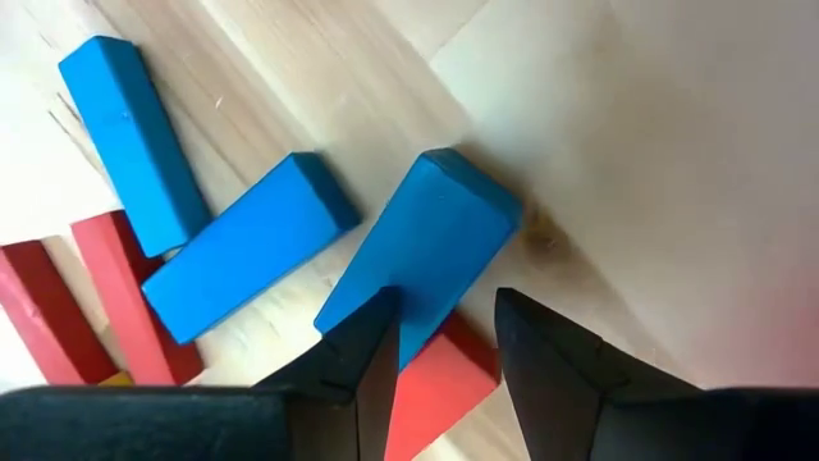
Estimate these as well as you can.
What's the as-the-crow-flies distance from the blue block at [104, 71] to the red block at [163, 363]?
[A] 6 centimetres
[B] 10 centimetres
Answer: [B]
Across, is the blue block at [104, 71] bigger than 4.3 centimetres?
[A] No
[B] Yes
Answer: [A]
How big is the blue block at [104, 71] along its longest side?
[A] 11 centimetres
[B] 27 centimetres
[C] 17 centimetres
[D] 7 centimetres
Answer: [D]
How far off is the red block at [163, 363] from whoever took this picture?
[A] 15 centimetres
[B] 9 centimetres
Answer: [A]
Depth to the blue block at [104, 71], please.
[A] 13 centimetres
[B] 29 centimetres
Answer: [A]
